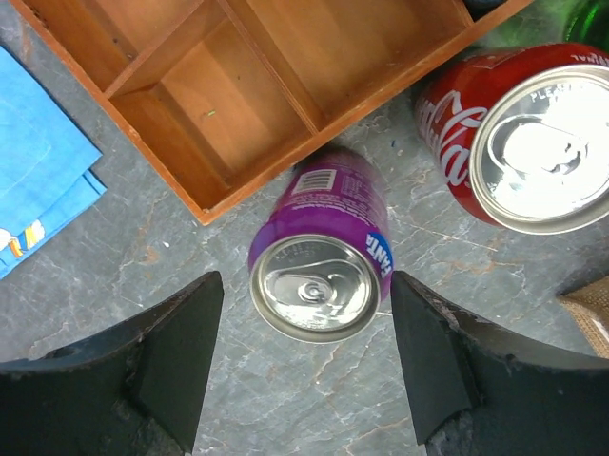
* **the tray seen at (238, 85) depth estimate (millimeters):** 227
* **direct distance the tray seen at (238, 85)–the purple can seen at (319, 275) (millimeters):** 140
* **nearest to cam (the purple can seen at (319, 275)|the point at (157, 232)):** purple can seen at (319, 275)
* **depth to the point at (175, 304) (millimeters):** 104
* **the point at (48, 56) depth from viewpoint (millimeters):** 239
* **the point at (574, 348) depth from viewpoint (millimeters):** 279
* **camera proximity the point at (439, 60) vs the point at (404, 418):** point at (439, 60)
* **estimated depth of the point at (204, 295) (millimeters):** 122
